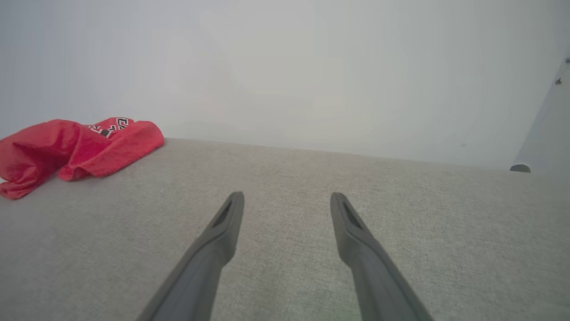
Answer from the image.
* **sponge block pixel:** no sponge block in view
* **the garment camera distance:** 13.0 inches
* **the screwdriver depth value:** not visible
